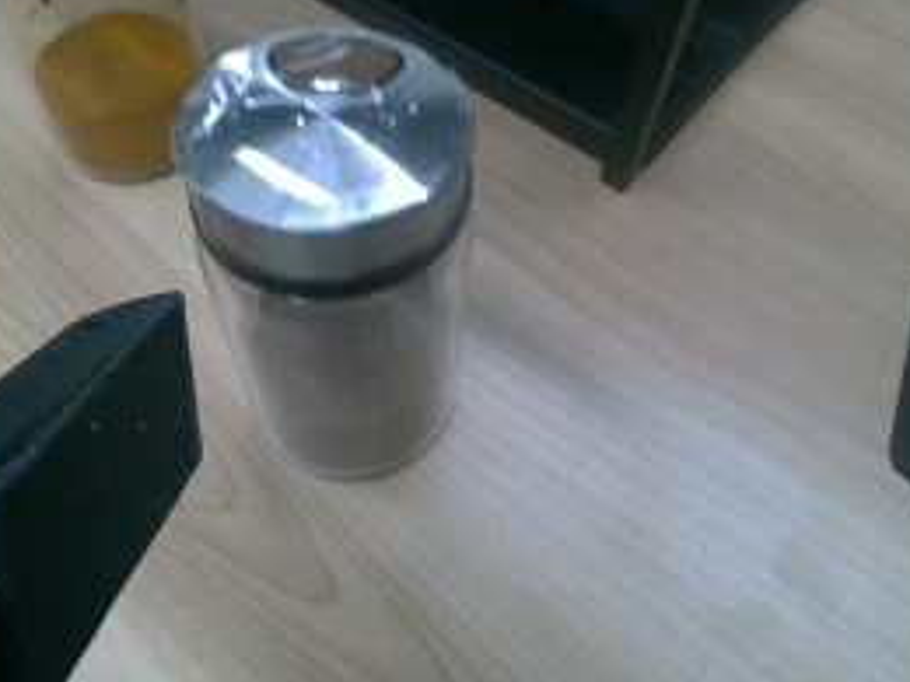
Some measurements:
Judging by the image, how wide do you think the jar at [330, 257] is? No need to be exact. Close to 5 centimetres.
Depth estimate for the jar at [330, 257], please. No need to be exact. Roughly 14 centimetres.
